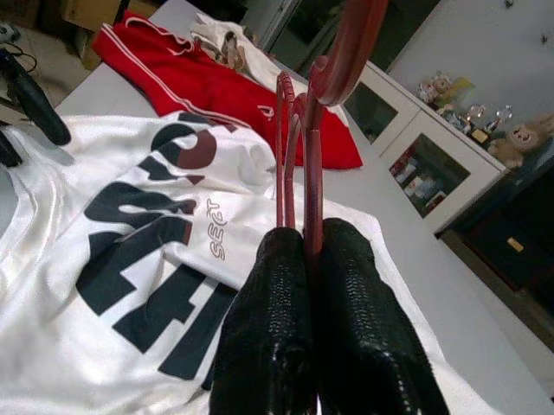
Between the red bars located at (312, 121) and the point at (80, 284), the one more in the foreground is the red bars located at (312, 121).
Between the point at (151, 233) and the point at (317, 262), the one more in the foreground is the point at (317, 262).
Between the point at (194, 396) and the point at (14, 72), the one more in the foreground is the point at (194, 396).
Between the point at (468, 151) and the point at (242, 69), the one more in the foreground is the point at (242, 69).
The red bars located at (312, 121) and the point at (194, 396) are 188 mm apart.
